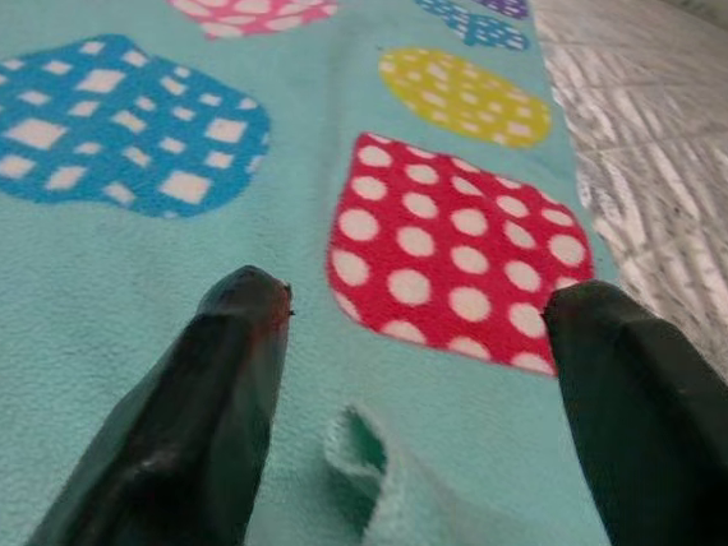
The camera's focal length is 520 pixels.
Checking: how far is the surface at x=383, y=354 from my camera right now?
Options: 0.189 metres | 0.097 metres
0.189 metres
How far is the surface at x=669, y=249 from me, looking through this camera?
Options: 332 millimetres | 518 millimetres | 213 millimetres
332 millimetres
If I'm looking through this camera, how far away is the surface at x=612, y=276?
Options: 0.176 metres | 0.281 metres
0.281 metres
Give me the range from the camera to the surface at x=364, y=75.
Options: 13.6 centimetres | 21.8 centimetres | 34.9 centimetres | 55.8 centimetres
34.9 centimetres
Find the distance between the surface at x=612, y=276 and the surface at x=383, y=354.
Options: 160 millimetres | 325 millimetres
160 millimetres
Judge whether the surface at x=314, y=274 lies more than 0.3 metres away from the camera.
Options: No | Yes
No
